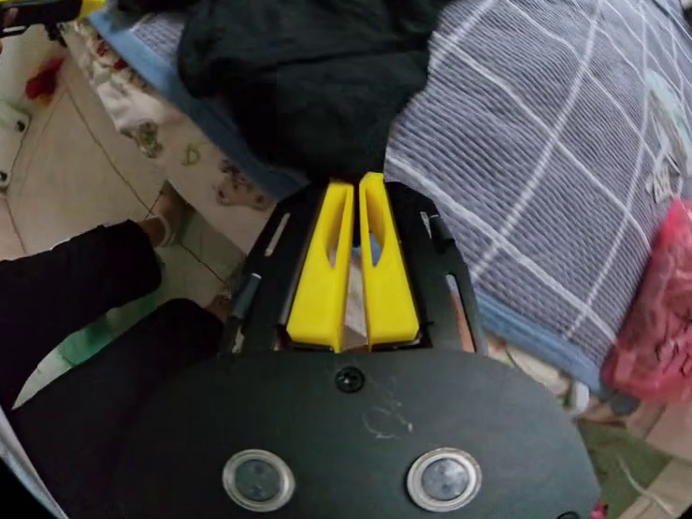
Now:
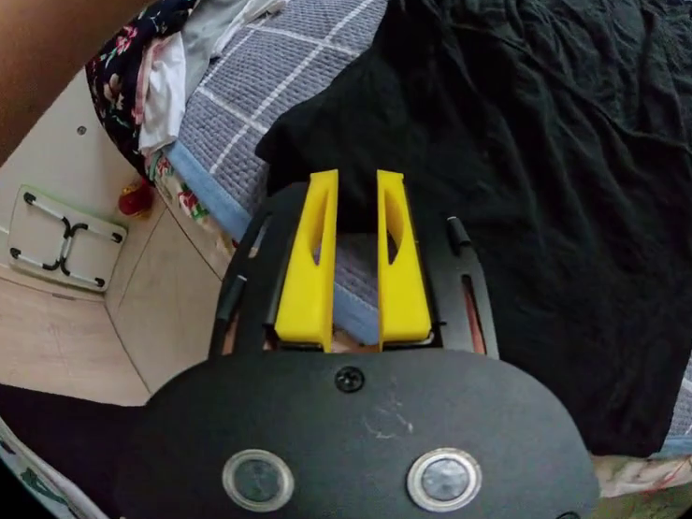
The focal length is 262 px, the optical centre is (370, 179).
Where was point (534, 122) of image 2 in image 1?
out of view
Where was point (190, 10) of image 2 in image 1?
out of view
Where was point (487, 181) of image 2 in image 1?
out of view
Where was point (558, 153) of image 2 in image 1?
out of view
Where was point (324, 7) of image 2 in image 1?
out of view
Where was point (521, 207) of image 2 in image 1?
out of view
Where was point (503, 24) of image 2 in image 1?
out of view
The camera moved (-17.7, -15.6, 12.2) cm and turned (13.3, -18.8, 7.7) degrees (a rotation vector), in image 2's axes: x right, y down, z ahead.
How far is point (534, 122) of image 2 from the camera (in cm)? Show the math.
In image 1: out of view, so can't triangulate
Depth ≈ 20.3 cm
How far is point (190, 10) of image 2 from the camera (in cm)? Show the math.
In image 1: out of view, so can't triangulate
Depth ≈ 34.6 cm
